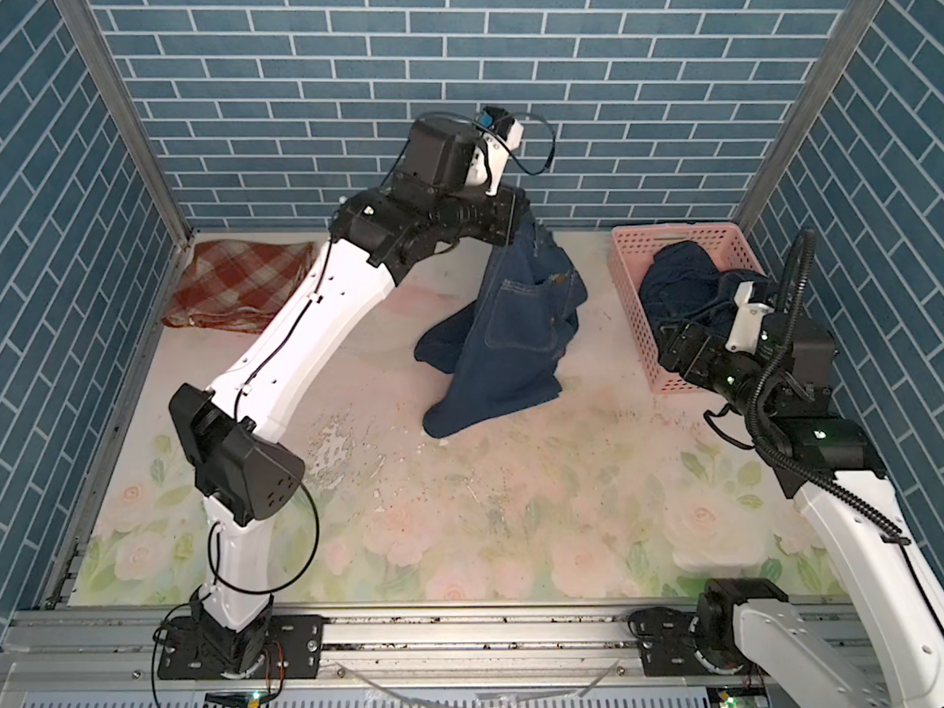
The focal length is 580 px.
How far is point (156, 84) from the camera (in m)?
1.013
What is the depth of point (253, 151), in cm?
112.7
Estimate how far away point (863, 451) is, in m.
0.528
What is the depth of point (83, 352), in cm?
94.2
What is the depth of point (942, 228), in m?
0.774
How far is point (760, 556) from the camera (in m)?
0.835
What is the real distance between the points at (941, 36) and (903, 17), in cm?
8.7
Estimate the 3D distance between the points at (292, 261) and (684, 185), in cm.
80.6
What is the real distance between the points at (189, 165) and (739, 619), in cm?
113.4
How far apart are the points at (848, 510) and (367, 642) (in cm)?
58.9
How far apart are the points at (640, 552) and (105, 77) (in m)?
1.123
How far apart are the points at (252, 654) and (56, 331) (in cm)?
53.8
